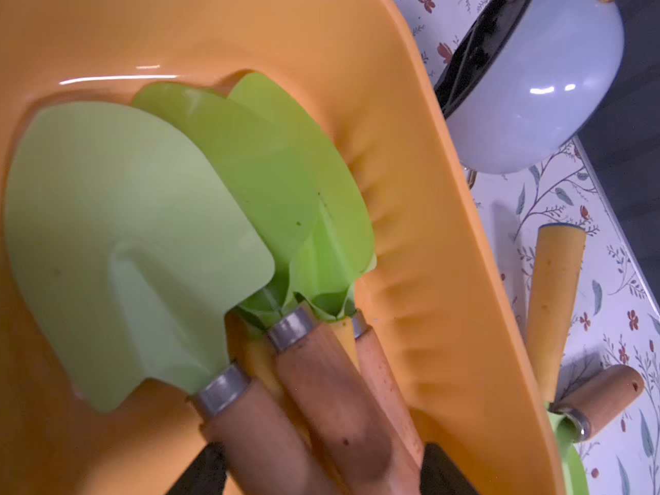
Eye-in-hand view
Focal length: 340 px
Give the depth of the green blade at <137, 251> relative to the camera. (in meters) The green blade at <137, 251> sits about 0.106 m away.
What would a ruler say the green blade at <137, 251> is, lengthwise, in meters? It's 0.102 m long.
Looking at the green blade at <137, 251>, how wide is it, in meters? Something like 0.070 m.
